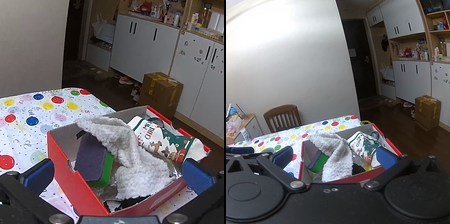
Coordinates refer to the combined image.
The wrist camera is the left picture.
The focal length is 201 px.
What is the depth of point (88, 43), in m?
3.178
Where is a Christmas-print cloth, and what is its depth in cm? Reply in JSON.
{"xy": [163, 140], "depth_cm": 39.8}
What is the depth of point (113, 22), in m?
2.851
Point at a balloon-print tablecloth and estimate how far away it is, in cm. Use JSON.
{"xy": [19, 121], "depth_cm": 54.4}
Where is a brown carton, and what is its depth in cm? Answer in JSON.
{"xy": [161, 92], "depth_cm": 200.3}
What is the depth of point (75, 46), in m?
3.225
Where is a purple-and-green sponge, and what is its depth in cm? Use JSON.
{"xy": [94, 160], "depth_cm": 34.4}
